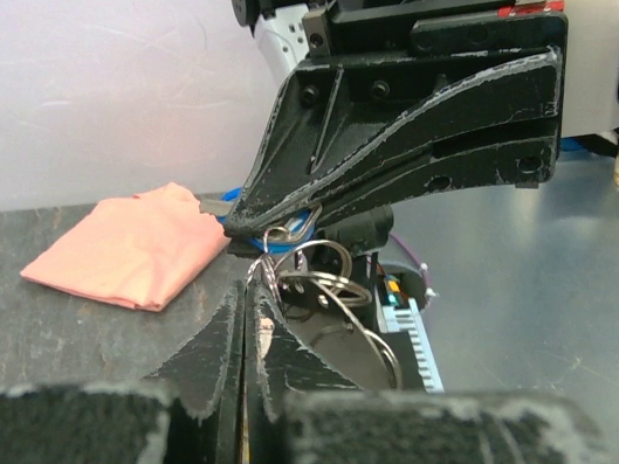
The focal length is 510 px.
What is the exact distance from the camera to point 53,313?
0.601m

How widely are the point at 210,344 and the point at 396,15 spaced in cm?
15.8

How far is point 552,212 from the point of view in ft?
2.366

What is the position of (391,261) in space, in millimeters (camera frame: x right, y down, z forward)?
(100, 37, 652)

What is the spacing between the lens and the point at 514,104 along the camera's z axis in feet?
0.589

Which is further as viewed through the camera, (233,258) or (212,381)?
(233,258)

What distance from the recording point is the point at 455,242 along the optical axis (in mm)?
678

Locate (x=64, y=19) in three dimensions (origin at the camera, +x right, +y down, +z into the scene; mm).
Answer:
(-350, -305, 685)

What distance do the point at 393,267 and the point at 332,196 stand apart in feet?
1.551

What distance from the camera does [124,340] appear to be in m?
0.560

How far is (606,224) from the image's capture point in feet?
2.272

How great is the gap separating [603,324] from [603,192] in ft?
0.881

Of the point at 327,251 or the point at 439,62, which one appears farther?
the point at 327,251

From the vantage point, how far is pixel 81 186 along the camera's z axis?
0.837m

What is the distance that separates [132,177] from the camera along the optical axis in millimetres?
834

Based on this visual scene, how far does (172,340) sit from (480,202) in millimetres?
468

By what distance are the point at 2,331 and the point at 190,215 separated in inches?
11.26

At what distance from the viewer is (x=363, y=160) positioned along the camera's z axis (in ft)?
0.591

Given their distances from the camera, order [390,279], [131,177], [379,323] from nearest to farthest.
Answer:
[379,323]
[390,279]
[131,177]

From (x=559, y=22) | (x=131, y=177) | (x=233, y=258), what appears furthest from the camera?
(x=131, y=177)

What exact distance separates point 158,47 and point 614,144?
0.680m

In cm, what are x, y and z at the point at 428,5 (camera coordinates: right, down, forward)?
(4.5, -8.7, 19.8)

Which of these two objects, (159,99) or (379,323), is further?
(159,99)
